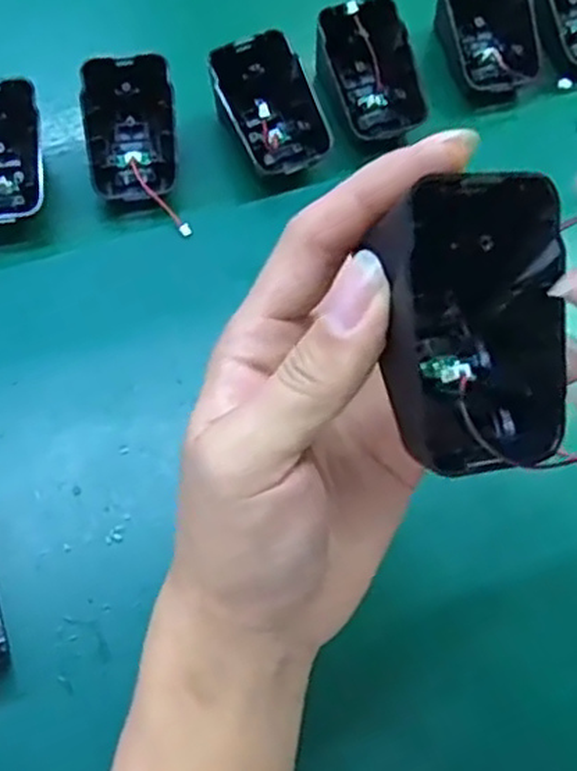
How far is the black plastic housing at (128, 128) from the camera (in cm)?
38.9
